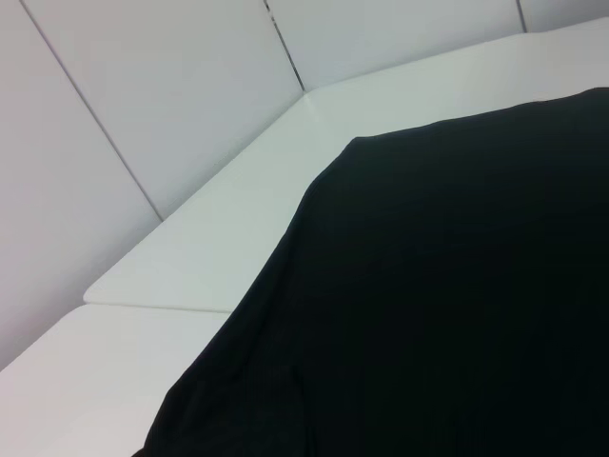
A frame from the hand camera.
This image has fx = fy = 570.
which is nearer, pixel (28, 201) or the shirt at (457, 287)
It's the shirt at (457, 287).
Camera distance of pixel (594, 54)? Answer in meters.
About 0.667 meters.
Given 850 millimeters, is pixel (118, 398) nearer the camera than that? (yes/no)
Yes
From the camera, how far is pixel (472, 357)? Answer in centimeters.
That's 35.5 centimeters.
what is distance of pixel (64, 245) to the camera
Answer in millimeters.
Close to 748 millimeters.
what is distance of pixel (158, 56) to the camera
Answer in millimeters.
It's 840 millimeters away.
